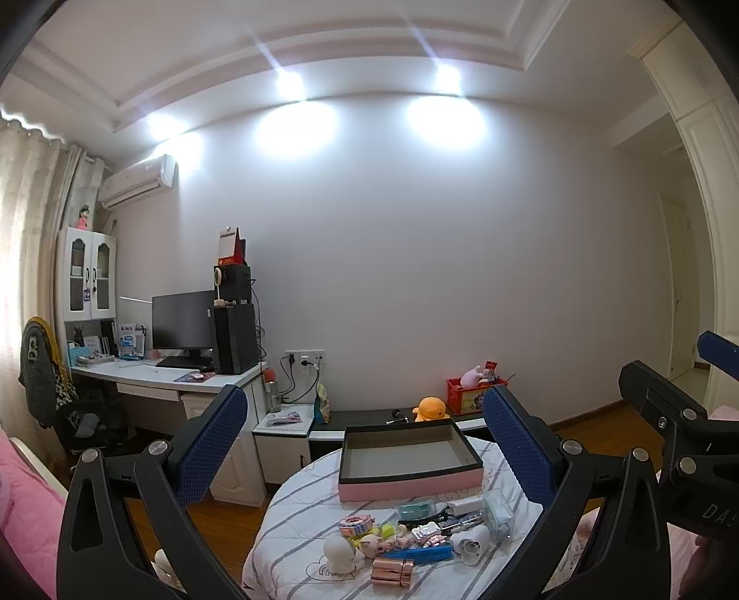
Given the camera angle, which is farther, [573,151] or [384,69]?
[573,151]

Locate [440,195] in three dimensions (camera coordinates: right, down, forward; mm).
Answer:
(495, -688, 1677)

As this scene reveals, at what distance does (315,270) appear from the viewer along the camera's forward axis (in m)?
1.683

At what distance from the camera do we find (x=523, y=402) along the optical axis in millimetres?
1666

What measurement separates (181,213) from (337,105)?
4.560ft

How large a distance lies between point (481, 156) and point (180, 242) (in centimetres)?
221.2

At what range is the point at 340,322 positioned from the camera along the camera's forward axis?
5.508ft

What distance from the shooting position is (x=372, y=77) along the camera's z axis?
1508 millimetres

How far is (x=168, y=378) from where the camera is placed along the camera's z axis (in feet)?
4.004

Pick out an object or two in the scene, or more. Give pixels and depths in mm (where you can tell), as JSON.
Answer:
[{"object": "blue bar", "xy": [425, 553]}, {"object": "round table", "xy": [295, 512], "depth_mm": 402}, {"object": "rose-gold cylinder", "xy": [392, 570]}, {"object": "shallow box", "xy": [409, 480], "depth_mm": 446}, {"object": "white desk", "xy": [152, 379], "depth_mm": 1181}]

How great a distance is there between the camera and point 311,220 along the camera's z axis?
1.686 m

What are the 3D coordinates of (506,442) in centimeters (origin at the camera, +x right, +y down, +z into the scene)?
(5.4, 5.2, 8.8)

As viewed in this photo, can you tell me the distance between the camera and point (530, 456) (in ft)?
0.234

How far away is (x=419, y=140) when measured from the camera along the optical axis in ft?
5.510

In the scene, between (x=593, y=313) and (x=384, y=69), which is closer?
(x=384, y=69)

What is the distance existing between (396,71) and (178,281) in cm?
210.3

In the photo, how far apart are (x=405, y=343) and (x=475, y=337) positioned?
454 mm
